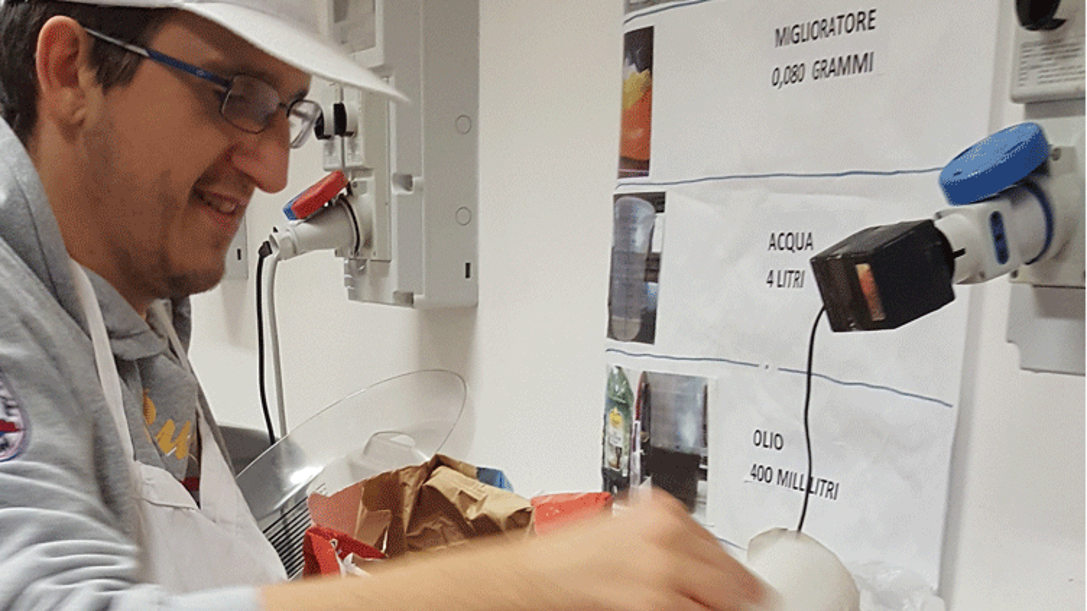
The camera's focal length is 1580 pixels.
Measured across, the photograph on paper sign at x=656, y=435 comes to 9 cm.
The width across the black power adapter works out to 6 cm.
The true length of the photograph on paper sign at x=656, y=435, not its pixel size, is 13 cm.
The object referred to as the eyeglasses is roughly 15 cm long.
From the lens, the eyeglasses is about 96 cm away.
